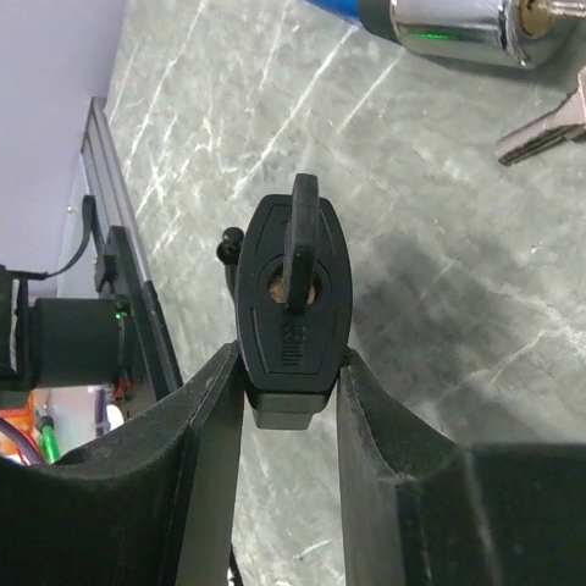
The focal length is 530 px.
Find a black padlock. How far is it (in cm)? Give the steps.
Pixel: (293, 280)
Opposite edges: (236, 302), (352, 302)
Span in pixels = 352 − 236 = 116 px
Actual span ≈ 2.8 cm
Distance from the camera = focal length × actual span ÷ span in pixels = 530 × 2.8 ÷ 116 = 12.8 cm
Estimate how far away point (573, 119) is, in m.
0.12
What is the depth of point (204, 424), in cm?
8.8
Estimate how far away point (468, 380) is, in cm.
14.4
